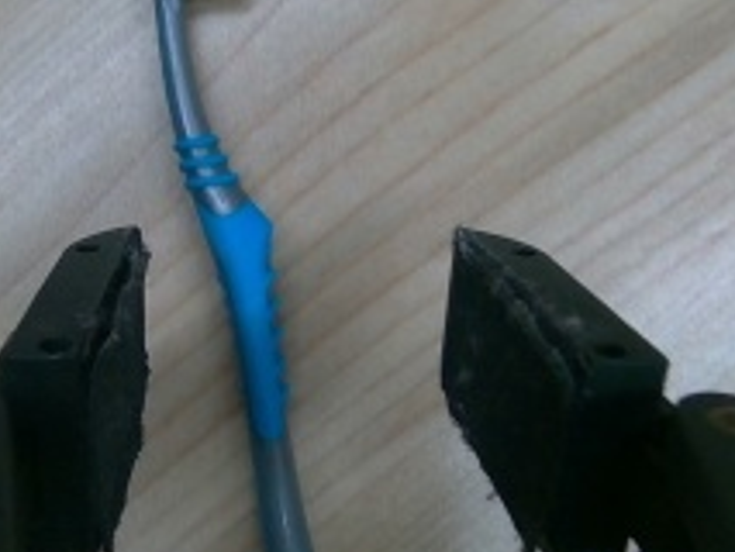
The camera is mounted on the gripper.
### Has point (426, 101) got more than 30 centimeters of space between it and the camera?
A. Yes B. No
B. No

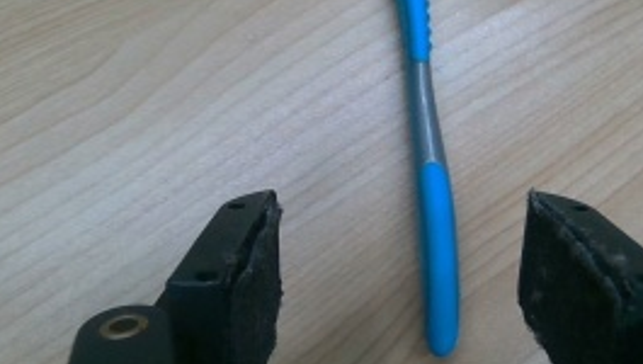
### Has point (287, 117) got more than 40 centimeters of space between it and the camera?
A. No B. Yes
A. No

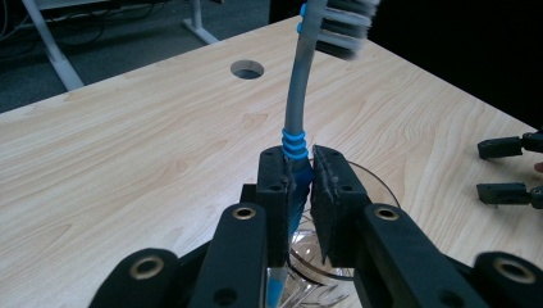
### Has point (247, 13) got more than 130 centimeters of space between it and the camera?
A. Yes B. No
A. Yes

